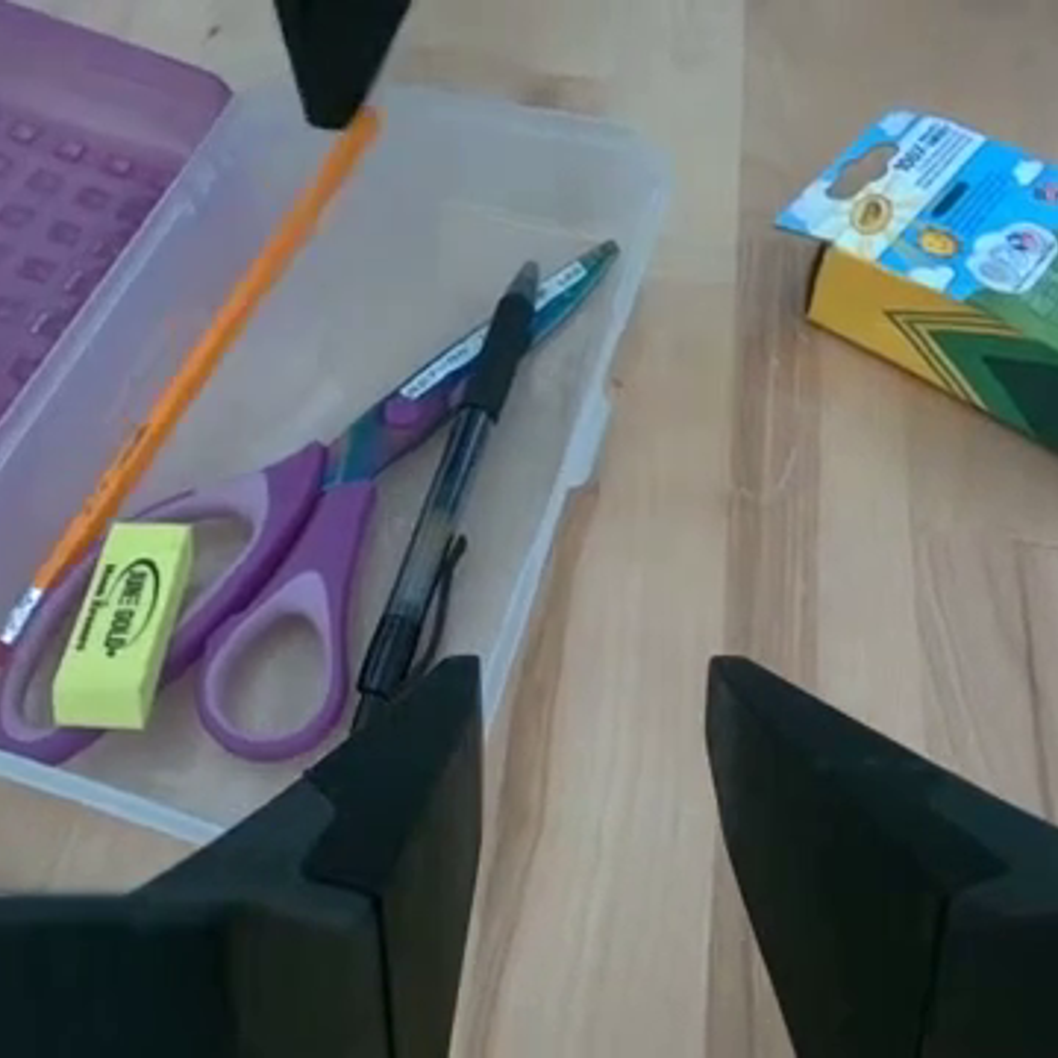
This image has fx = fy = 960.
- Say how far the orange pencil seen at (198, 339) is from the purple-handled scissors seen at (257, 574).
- 3.4 in
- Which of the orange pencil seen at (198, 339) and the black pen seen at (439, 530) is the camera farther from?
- the orange pencil
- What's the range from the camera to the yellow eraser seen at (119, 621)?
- 8.2 in
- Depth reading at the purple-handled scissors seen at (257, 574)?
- 8.8 in
